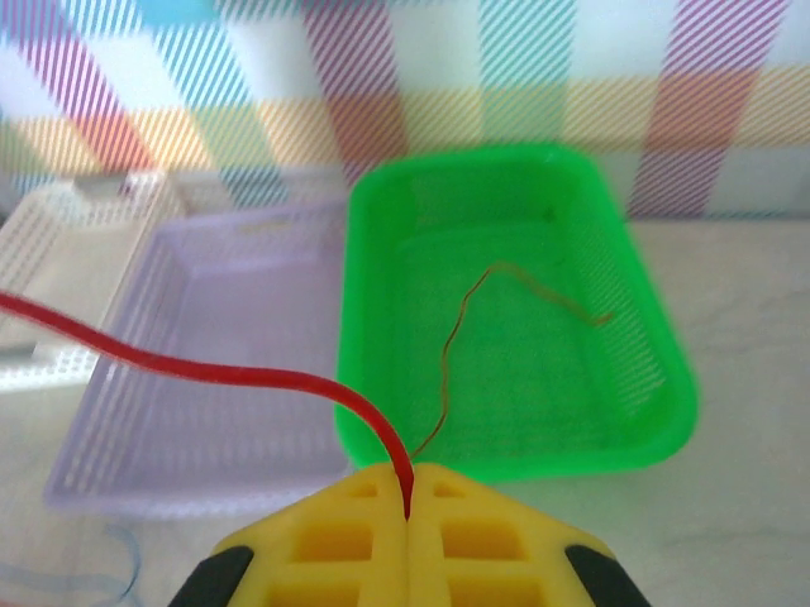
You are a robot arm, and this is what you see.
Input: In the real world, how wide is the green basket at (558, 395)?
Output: 0.261 metres
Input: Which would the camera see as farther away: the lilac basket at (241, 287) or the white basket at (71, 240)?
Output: The white basket
